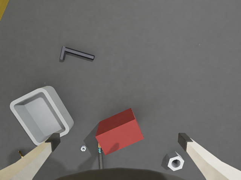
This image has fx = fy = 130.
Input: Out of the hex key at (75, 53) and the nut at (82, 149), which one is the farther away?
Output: The nut is further away.
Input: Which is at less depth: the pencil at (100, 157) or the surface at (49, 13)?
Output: It looks like the surface at (49, 13) is nearer.
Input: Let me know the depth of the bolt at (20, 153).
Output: Roughly 286 millimeters.
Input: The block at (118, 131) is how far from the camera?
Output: 223 millimeters or so.
